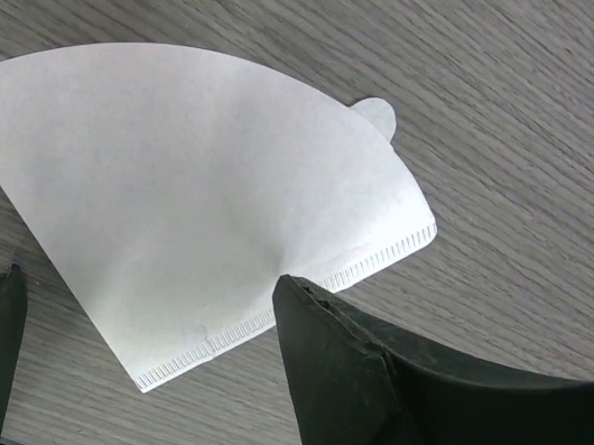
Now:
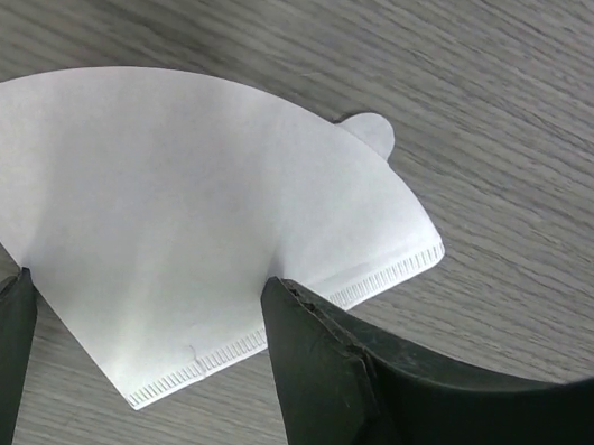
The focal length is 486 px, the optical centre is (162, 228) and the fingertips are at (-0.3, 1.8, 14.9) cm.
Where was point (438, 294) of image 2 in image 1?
[442, 282]
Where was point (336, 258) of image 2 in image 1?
[341, 238]
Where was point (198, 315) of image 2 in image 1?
[210, 296]
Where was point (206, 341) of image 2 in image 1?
[217, 322]
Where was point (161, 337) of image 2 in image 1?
[173, 318]
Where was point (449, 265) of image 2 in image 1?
[453, 254]
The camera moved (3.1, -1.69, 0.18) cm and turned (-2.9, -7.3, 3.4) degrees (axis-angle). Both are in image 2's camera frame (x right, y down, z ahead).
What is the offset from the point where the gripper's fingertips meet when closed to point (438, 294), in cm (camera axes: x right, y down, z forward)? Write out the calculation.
Match in image 1: (442, 282)
Lens distortion: small
With the camera's turn undone = (442, 282) rotated by (2.9, 7.3, -3.4) degrees = (533, 241)
Parallax in x = 533 - 438 = 95 px
Pixels from centre = 533 - 162 = 371 px
Depth = (focal length * move right - pixels from centre * move ahead) / parallax = (486 * 3.1 - 371 * 0.18) / 95 = (1506.6 - 66.78) / 95 = 1439.82 / 95 = 15.2 cm
Right of the camera = (x - centre x) * depth / focal length = (438 - 162) * 15.2 / 486 = 8.6 cm
Down from the camera = (y - centre y) * depth / focal length = (294 - 228) * 15.2 / 486 = 2.1 cm
From the fingertips = (right, down, depth) - fingertips = (8.6, 2.1, 15.2) - (-0.3, 1.8, 14.9) = (8.9, 0.3, 0.3) cm
If I closed now, would that point be between the fingertips? no
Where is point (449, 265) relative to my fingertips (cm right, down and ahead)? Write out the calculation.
Match in image 1: (453, 254)
Lens distortion: small
With the camera's turn undone = (453, 254) rotated by (2.9, 7.3, -3.4) degrees = (545, 210)
Parallax in x = 545 - 449 = 96 px
Pixels from centre = 545 - 162 = 383 px
Depth = (focal length * move right - pixels from centre * move ahead) / parallax = (486 * 3.1 - 383 * 0.18) / 96 = (1506.6 - 68.94) / 96 = 1437.66 / 96 = 15.0 cm
Right of the camera = (x - centre x) * depth / focal length = (449 - 162) * 15.0 / 486 = 8.9 cm
Down from the camera = (y - centre y) * depth / focal length = (265 - 228) * 15.0 / 486 = 1.1 cm
From the fingertips = (right, down, depth) - fingertips = (8.9, 1.1, 15.0) - (-0.3, 1.8, 14.9) = (9.2, -0.7, 0.1) cm
If I closed now, would that point be between the fingertips? no
